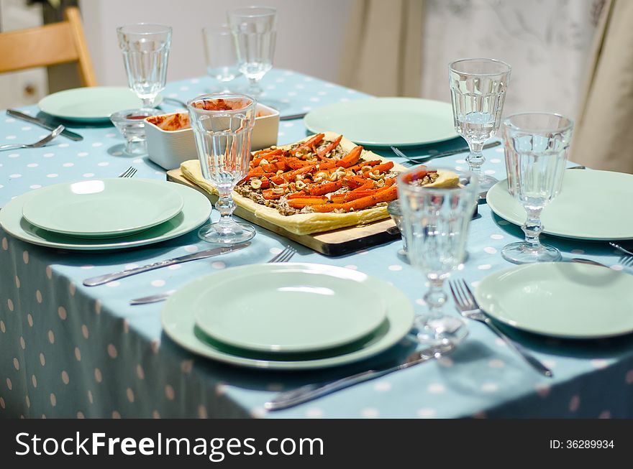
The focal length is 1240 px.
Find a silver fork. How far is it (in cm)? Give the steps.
Position in the image: (167, 294)
Edges: (129, 303), (295, 251)
Size in pixels = √((295 - 129)² + (303 - 251)²) = 174 px
Real size ≈ 21.0 cm
Depth = focal length · real size / size in pixels = 1240 · 21.0 / 174 = 149.7 cm
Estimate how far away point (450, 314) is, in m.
1.355
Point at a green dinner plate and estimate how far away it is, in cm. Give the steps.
Position in the image: (245, 358)
Edges: (163, 325), (409, 330)
Size in pixels = √((409 - 163)² + (330 - 325)²) = 246 px
Real size ≈ 25.2 cm
Depth = focal length · real size / size in pixels = 1240 · 25.2 / 246 = 127.0 cm
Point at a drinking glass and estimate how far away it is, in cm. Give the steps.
Position in the image: (436, 244)
Edges: (435, 168), (439, 350)
Size in pixels = √((439 - 435)² + (350 - 168)²) = 182 px
Real size ≈ 18.7 cm
Depth = focal length · real size / size in pixels = 1240 · 18.7 / 182 = 127.4 cm
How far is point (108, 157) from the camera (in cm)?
192.8
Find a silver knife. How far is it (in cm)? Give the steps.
Position in the image: (349, 380)
Edges: (264, 406), (454, 347)
Size in pixels = √((454 - 264)² + (406 - 347)²) = 199 px
Real size ≈ 19.3 cm
Depth = focal length · real size / size in pixels = 1240 · 19.3 / 199 = 120.3 cm
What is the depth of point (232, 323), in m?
1.293
